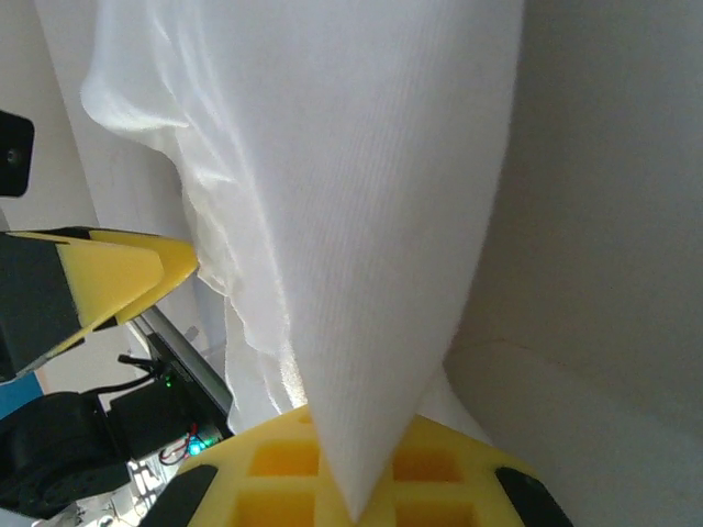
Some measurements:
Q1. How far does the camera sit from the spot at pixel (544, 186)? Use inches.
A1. 3.5 in

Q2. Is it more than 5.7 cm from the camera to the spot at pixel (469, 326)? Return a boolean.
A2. true

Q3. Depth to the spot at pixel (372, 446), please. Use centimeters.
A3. 6.8 cm

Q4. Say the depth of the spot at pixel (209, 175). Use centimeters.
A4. 18.5 cm

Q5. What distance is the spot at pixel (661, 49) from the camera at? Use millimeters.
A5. 67 mm

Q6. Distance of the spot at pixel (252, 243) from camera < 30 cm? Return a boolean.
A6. true

